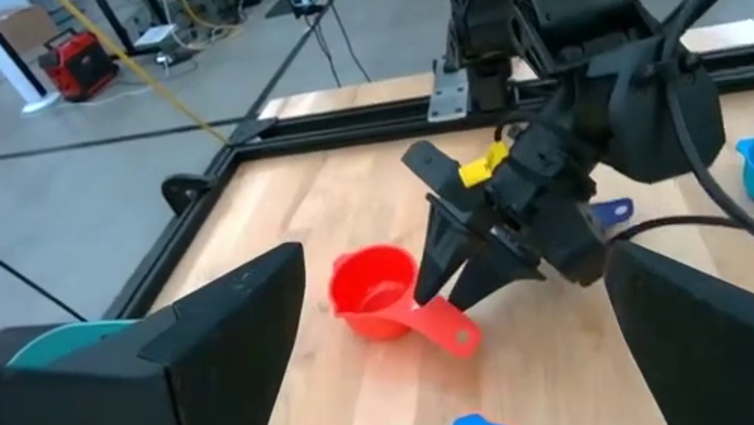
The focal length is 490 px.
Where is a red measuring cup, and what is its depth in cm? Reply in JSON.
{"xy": [375, 272], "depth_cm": 42.9}
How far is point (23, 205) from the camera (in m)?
2.689
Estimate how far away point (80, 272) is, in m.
2.068
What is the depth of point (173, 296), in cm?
51.4
